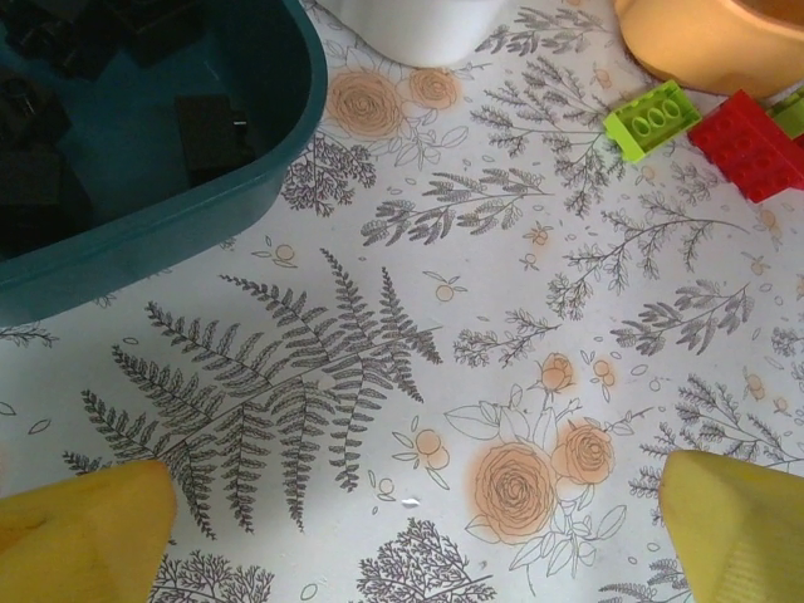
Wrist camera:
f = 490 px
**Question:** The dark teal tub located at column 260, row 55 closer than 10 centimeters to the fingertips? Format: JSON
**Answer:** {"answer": false}

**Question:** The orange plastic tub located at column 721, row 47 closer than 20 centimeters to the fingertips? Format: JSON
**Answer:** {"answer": false}

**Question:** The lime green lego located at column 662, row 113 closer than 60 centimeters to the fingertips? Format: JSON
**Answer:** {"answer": true}

